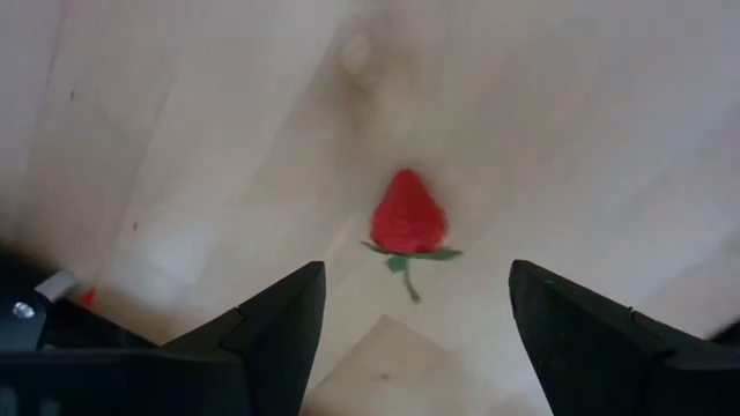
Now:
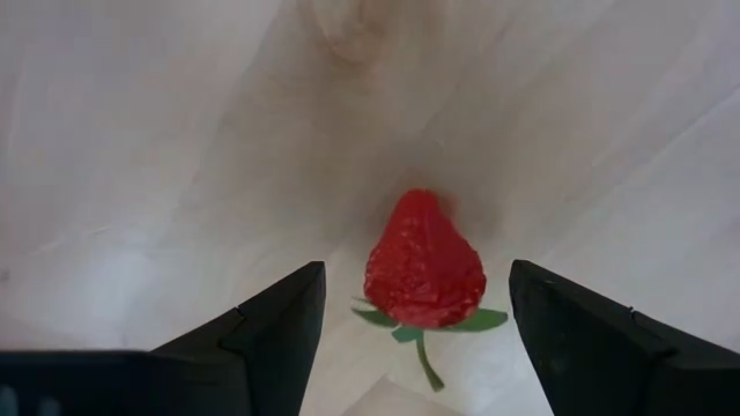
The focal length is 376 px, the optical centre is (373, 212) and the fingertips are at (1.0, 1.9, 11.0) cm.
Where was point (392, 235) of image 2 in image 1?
[388, 197]
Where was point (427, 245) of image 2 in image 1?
[409, 203]
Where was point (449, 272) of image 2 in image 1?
[422, 219]
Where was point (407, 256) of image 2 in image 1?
[397, 210]
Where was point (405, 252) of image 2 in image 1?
[395, 207]
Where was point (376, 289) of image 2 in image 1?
[376, 231]
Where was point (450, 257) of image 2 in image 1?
[424, 210]
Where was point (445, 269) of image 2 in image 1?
[420, 218]
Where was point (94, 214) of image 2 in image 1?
[195, 184]
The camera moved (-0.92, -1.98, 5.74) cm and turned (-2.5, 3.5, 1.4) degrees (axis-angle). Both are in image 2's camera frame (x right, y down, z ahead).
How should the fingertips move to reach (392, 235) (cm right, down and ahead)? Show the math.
Match in image 1: (388, 197)
Lens distortion: small
With the camera's turn undone = (388, 197) rotated by (2.5, -3.5, -1.4) degrees = (364, 180)
Shift in y = 180 - 235 = -55 px
Pixels from centre = 180 - 212 = -32 px
Depth = (focal length * move down - pixels from centre * move ahead) / shift = (376 * (-1.98) - (-32) * 5.74) / (-55) = (-744.48 - (-183.68)) / (-55) = -560.8 / (-55) = 10.2 cm
Right of the camera = (x - centre x) * depth / focal length = (392 - 373) * 10.2 / 376 = 0.5 cm
Down from the camera = (y - centre y) * depth / focal length = (235 - 212) * 10.2 / 376 = 0.6 cm
Offset = (right, down, depth) - fingertips = (0.5, 0.6, 10.2) - (1.0, 1.9, 11.0) = (-0.5, -1.3, -0.8) cm
Between the fingers? maybe
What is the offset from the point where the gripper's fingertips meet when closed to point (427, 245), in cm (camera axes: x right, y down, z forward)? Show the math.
Match in image 1: (409, 203)
Lens distortion: small
With the camera's turn undone = (409, 203) rotated by (2.5, -3.5, -1.4) degrees = (386, 186)
Shift in y = 186 - 245 = -59 px
Pixels from centre = 186 - 212 = -26 px
Depth = (focal length * move down - pixels from centre * move ahead) / shift = (376 * (-1.98) - (-26) * 5.74) / (-59) = (-744.48 - (-149.24)) / (-59) = -595.24 / (-59) = 10.1 cm
Right of the camera = (x - centre x) * depth / focal length = (427 - 373) * 10.1 / 376 = 1.5 cm
Down from the camera = (y - centre y) * depth / focal length = (245 - 212) * 10.1 / 376 = 0.9 cm
Offset = (right, down, depth) - fingertips = (1.5, 0.9, 10.1) - (1.0, 1.9, 11.0) = (0.5, -1.0, -0.9) cm
Between the fingers? maybe
